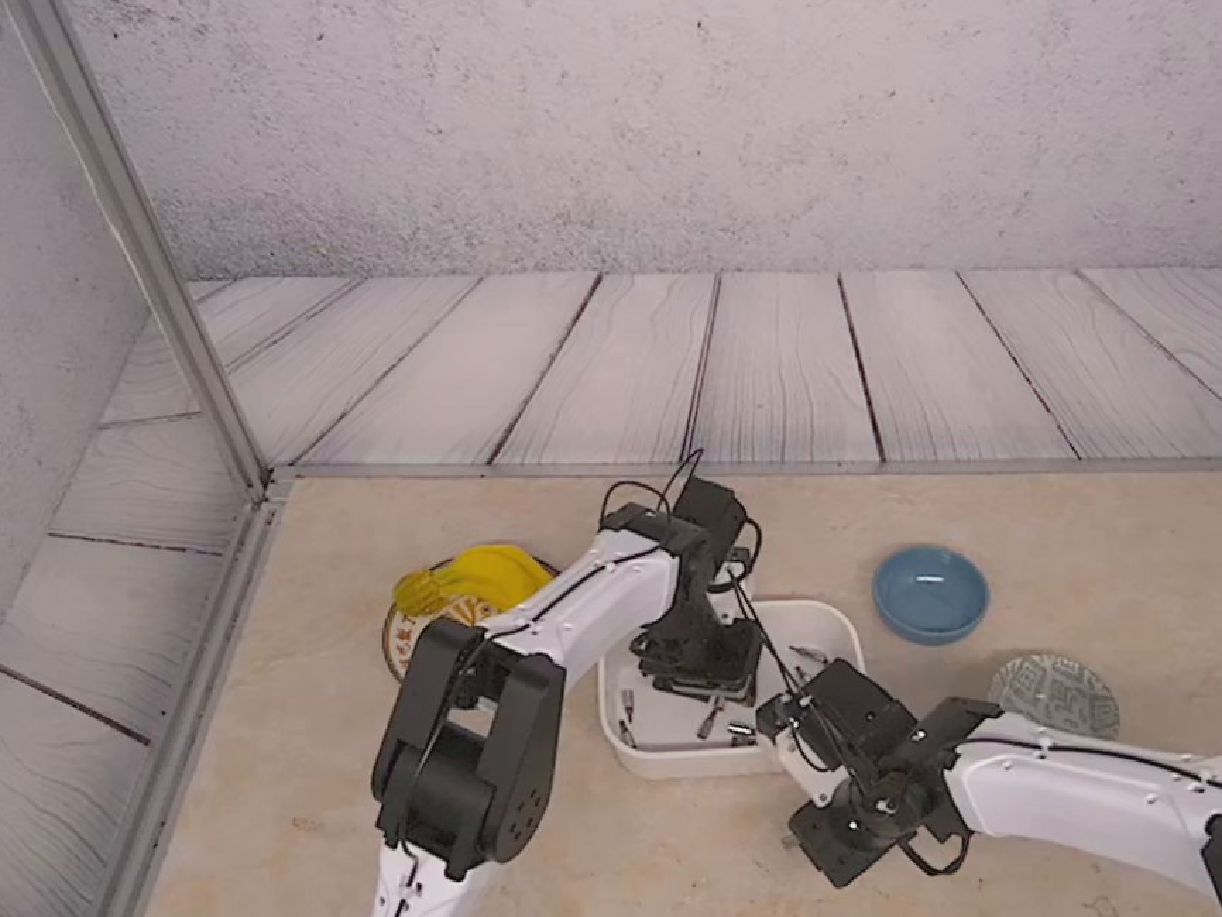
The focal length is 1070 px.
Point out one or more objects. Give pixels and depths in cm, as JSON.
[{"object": "blue bowl", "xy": [934, 597], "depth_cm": 109.2}]
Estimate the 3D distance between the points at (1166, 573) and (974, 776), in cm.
62.5
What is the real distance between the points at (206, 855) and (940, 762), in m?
0.670
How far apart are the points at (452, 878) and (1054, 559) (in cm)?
76.8
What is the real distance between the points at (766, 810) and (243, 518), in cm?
72.0
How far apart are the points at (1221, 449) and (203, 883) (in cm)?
116.9
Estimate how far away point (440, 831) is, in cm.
62.3
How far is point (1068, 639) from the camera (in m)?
1.079
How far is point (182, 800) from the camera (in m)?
0.981
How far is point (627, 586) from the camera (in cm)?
72.7
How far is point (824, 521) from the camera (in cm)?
119.4
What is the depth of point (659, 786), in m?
0.974
